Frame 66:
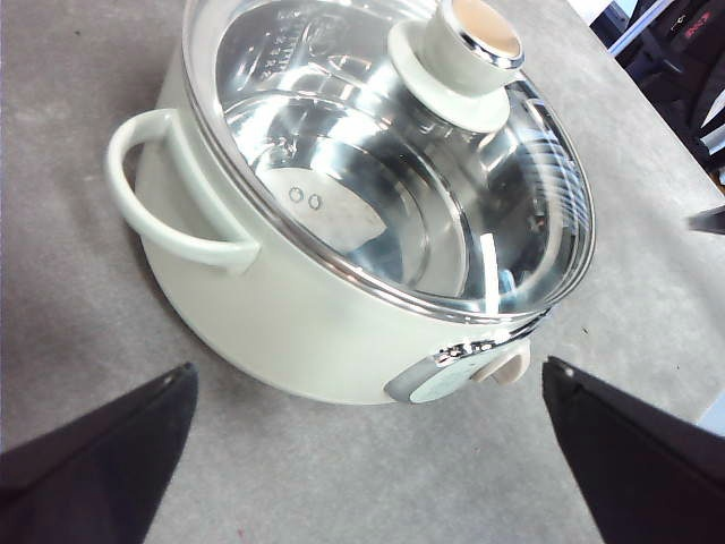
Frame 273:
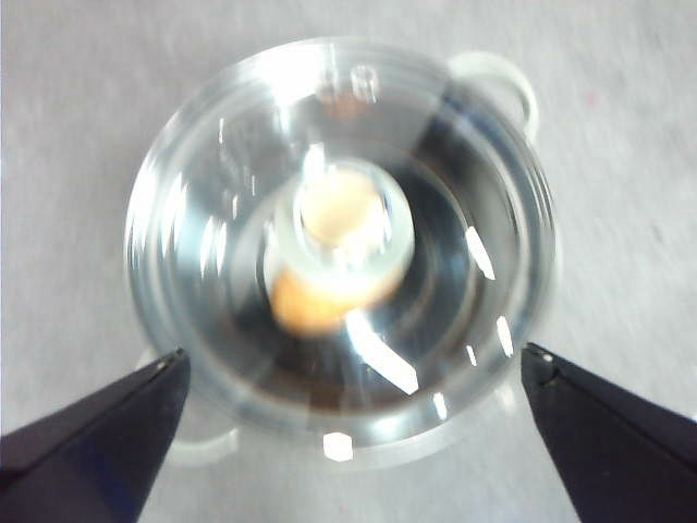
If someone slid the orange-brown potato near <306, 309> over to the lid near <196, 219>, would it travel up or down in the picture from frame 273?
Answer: up
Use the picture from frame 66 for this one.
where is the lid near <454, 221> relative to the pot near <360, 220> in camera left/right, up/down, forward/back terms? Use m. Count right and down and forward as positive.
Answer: [+0.068, +0.003, -0.023]
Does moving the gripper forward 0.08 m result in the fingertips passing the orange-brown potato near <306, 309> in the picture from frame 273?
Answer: No.
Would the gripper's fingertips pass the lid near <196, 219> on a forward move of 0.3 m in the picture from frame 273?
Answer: Yes.
